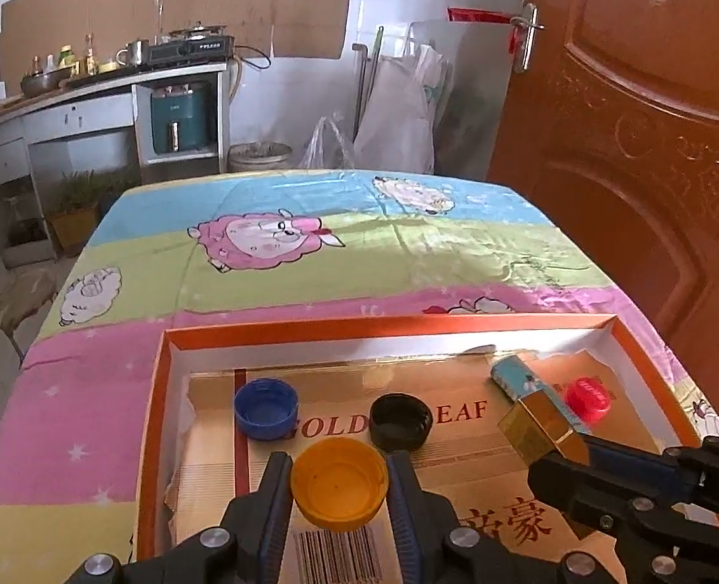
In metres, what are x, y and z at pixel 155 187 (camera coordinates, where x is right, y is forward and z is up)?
(-0.250, 0.430, 0.140)

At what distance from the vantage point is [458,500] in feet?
0.498

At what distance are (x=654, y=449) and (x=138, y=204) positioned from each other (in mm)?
526

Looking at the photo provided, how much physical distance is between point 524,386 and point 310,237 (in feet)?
0.711

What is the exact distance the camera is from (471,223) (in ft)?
1.357

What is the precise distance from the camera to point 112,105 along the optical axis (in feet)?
3.681

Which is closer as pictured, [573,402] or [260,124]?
[573,402]

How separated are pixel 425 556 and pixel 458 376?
0.159 meters

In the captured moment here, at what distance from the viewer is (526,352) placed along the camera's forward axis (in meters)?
0.242

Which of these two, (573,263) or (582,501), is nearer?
(582,501)

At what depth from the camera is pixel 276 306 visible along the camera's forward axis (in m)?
0.258

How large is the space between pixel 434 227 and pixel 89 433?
0.335 m

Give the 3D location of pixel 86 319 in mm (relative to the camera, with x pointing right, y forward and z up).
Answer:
(-191, 226, -11)

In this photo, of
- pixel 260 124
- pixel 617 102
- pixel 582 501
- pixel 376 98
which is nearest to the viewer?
pixel 582 501

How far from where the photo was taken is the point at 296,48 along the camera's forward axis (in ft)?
5.275

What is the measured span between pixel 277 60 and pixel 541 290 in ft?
5.838

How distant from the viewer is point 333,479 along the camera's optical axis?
109 mm

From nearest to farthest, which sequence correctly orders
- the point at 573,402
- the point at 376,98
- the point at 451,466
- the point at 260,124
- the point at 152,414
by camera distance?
the point at 152,414
the point at 451,466
the point at 573,402
the point at 376,98
the point at 260,124

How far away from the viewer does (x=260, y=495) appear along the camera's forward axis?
3.48 inches

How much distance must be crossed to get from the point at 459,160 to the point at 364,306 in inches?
53.41

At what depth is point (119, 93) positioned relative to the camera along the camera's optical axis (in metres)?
1.112

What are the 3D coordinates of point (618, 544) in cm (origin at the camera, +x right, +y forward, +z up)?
(7.8, 7.7, -6.8)

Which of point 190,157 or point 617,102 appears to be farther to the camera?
point 190,157
